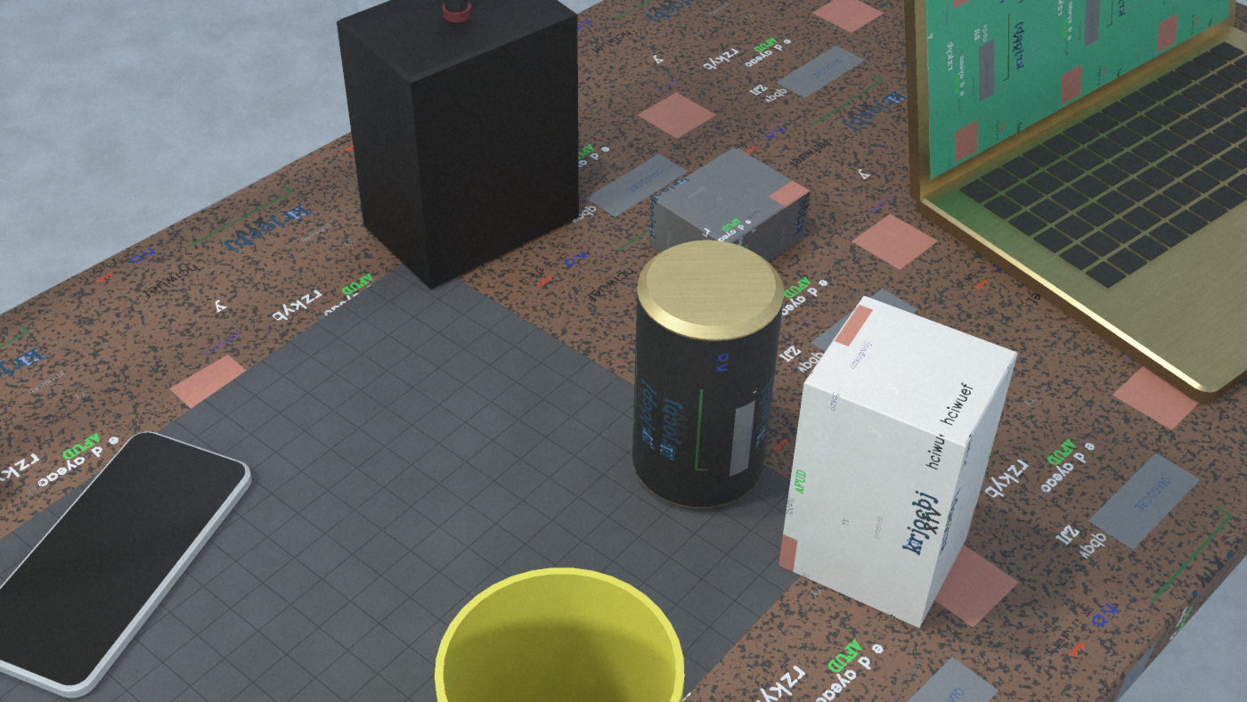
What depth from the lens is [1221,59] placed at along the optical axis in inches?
40.01

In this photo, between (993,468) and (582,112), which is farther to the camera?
(582,112)

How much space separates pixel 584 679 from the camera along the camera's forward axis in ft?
2.069

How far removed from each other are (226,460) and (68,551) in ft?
0.281

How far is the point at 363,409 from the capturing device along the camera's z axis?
79.3 centimetres

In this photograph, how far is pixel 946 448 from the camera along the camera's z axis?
24.34 inches

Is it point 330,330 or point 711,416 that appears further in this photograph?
point 330,330

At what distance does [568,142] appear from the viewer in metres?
0.862

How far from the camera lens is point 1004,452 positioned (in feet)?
2.553

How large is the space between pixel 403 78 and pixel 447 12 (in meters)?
0.054

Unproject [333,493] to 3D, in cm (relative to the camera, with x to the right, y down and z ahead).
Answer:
(-14.3, 7.0, 75.1)

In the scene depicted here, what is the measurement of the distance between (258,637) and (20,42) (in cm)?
167.6

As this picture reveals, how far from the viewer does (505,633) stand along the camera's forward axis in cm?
59.8

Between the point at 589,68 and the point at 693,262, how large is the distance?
0.363 metres

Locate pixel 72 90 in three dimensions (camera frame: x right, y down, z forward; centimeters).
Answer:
(-73.6, -34.8, 204.0)

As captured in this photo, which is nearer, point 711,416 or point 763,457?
point 711,416

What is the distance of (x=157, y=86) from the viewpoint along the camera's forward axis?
204.9cm

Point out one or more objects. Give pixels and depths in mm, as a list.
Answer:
- can [705, 371]: 678 mm
- phone [112, 560]: 710 mm
